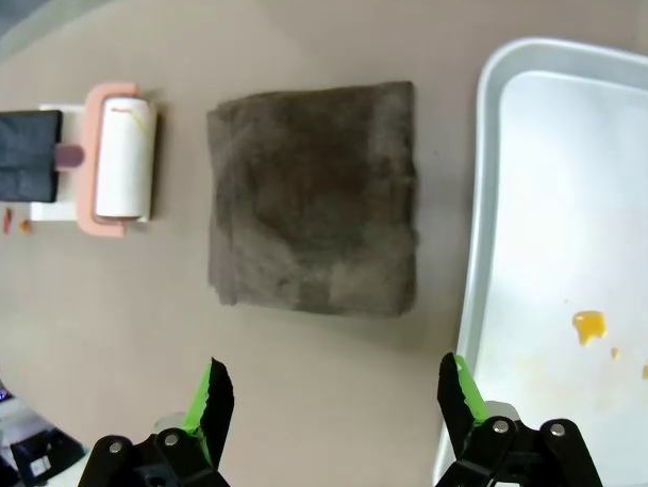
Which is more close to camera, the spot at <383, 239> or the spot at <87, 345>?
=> The spot at <383, 239>.
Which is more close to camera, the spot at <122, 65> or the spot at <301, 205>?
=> The spot at <301, 205>.
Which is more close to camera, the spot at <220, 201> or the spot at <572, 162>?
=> The spot at <572, 162>.
